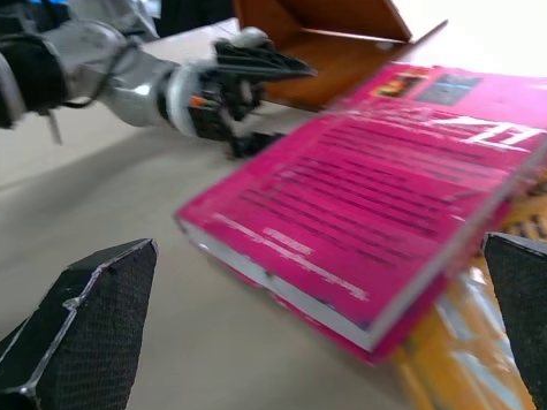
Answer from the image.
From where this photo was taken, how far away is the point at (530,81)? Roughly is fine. Estimated at 11 in.
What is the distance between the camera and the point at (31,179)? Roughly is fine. The point at (31,179) sits about 17 in away.
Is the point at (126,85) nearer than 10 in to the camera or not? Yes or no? no
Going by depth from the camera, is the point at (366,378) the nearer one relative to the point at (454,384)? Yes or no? no
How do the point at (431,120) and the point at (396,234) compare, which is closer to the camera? Closer: the point at (396,234)
